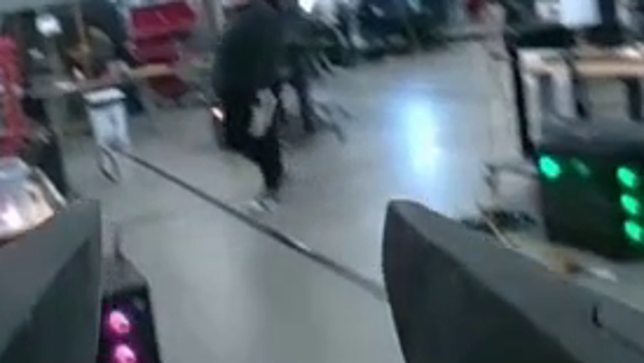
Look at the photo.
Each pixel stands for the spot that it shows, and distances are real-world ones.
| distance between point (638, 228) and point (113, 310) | 2.23 metres |
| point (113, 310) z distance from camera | 2.51 metres |
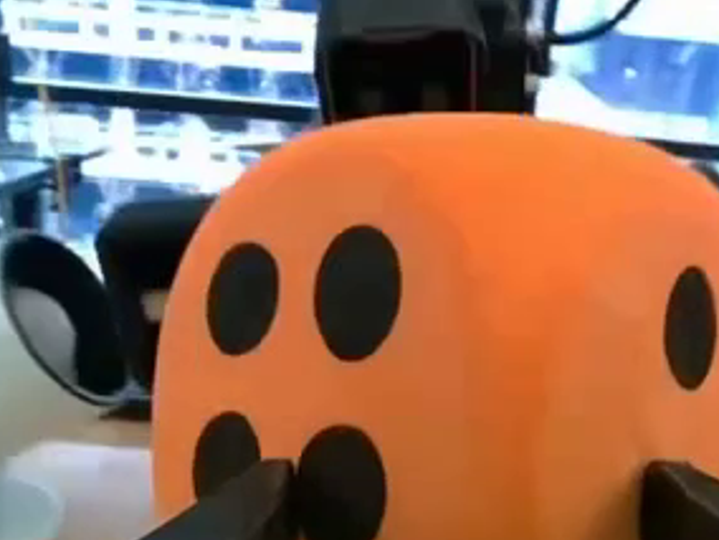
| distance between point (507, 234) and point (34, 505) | 0.49 metres |
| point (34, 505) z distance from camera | 0.51 metres |
